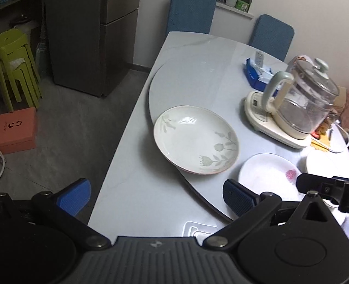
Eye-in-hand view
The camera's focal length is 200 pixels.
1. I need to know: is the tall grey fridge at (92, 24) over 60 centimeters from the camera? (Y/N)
Y
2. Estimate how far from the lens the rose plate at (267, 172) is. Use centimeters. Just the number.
41.0
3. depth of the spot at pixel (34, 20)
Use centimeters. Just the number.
149.1
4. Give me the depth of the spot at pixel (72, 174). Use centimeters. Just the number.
117.2
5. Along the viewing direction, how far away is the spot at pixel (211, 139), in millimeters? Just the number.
474
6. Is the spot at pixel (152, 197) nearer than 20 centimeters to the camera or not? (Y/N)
N
